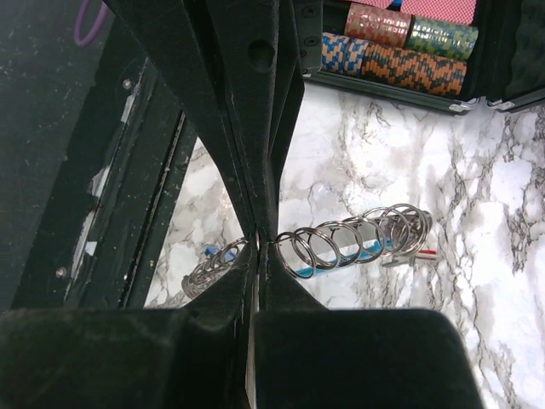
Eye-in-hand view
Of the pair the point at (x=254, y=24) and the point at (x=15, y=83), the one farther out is the point at (x=15, y=83).
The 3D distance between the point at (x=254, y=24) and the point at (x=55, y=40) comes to 479 millimetres.
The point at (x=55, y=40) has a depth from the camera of 437 millimetres.
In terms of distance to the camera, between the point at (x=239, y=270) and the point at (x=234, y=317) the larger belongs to the point at (x=239, y=270).
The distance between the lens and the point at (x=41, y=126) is 416 millimetres.
